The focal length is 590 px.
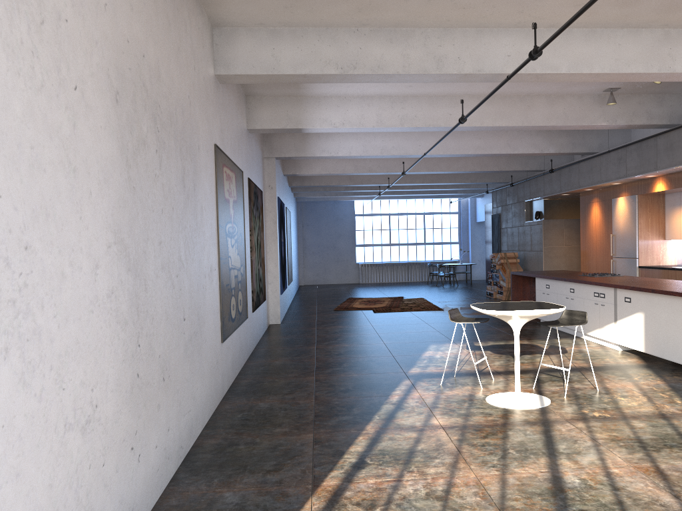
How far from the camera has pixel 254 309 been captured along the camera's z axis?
9.45 m

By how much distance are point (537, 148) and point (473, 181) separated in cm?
573

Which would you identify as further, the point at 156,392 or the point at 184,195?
the point at 184,195

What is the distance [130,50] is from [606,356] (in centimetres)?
688

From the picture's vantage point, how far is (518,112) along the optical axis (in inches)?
378

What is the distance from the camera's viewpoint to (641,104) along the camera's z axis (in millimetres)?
9752

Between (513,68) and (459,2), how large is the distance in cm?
111

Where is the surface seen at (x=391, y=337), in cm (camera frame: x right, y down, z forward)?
(43, 119, 1009)

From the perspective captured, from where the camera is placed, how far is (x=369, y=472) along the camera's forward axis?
13.4 feet

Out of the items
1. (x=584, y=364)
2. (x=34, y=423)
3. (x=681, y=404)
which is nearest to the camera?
(x=34, y=423)

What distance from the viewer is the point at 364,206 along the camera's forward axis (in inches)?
1006

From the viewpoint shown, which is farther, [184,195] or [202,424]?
[202,424]

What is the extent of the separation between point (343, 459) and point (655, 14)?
18.4ft

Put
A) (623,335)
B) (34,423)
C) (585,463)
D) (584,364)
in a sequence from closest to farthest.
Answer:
(34,423)
(585,463)
(584,364)
(623,335)

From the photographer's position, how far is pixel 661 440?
4572mm

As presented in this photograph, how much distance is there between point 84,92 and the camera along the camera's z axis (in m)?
2.74

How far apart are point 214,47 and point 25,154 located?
182 inches

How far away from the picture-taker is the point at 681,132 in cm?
930

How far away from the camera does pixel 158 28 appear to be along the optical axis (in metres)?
4.08

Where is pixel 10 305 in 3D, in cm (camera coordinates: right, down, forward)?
(-122, 13, 203)

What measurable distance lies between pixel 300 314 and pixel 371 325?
289cm

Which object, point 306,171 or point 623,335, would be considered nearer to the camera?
point 623,335

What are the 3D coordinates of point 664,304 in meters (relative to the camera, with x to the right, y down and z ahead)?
(3.60, 0.44, 7.12)
